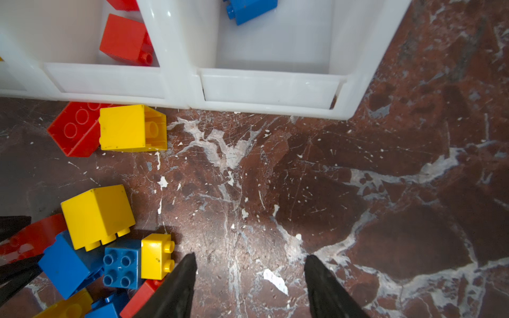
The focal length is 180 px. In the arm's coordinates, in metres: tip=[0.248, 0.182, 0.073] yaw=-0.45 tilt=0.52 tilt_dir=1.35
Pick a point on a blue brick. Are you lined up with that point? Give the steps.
Blue brick: pixel (115, 300)
Spot straight below the gripper: (259, 223)
Offset right in the picture ≈ -0.129 m
Offset up in the picture ≈ -0.068 m
Picture right, in the arm's axes = (cos(yaw), sin(yaw)) = (cos(-0.45), sin(-0.45)) = (0.900, -0.435)
Picture up, in the arm's axes = (-sin(yaw), cos(yaw)) = (0.435, 0.900)
Move = offset right × picture right + offset up × picture up = -0.129 × (0.900, -0.435) + (-0.068) × (0.435, 0.900) = (-0.146, -0.005) m
Goal = tip + move = (0.248, 0.182) + (-0.146, -0.005) = (0.102, 0.177) m
Length of the move = √((-0.146)² + (-0.005)²) = 0.146 m
Lined up (within 0.02 m)? 0.146 ≥ 0.02, so no
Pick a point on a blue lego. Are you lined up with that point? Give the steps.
Blue lego: pixel (71, 267)
Spot straight below the gripper: (259, 223)
Offset right in the picture ≈ -0.152 m
Offset up in the picture ≈ -0.031 m
Picture right, in the arm's axes = (cos(yaw), sin(yaw)) = (cos(-0.45), sin(-0.45)) = (0.900, -0.435)
Picture up, in the arm's axes = (-sin(yaw), cos(yaw)) = (0.435, 0.900)
Move = offset right × picture right + offset up × picture up = -0.152 × (0.900, -0.435) + (-0.031) × (0.435, 0.900) = (-0.150, 0.038) m
Goal = tip + move = (0.248, 0.182) + (-0.150, 0.038) = (0.098, 0.220) m
Length of the move = √((-0.150)² + 0.038²) = 0.155 m
Lined up (within 0.02 m)? 0.155 ≥ 0.02, so no
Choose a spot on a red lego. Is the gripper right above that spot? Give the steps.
Red lego: pixel (126, 44)
Spot straight below the gripper: (259, 223)
Offset right in the picture ≈ -0.115 m
Offset up in the picture ≈ 0.146 m
Picture right, in the arm's axes = (cos(yaw), sin(yaw)) = (cos(-0.45), sin(-0.45)) = (0.900, -0.435)
Picture up, in the arm's axes = (-sin(yaw), cos(yaw)) = (0.435, 0.900)
Move = offset right × picture right + offset up × picture up = -0.115 × (0.900, -0.435) + 0.146 × (0.435, 0.900) = (-0.040, 0.181) m
Goal = tip + move = (0.248, 0.182) + (-0.040, 0.181) = (0.208, 0.363) m
Length of the move = √((-0.040)² + 0.181²) = 0.185 m
Lined up (within 0.02 m)? 0.185 ≥ 0.02, so no
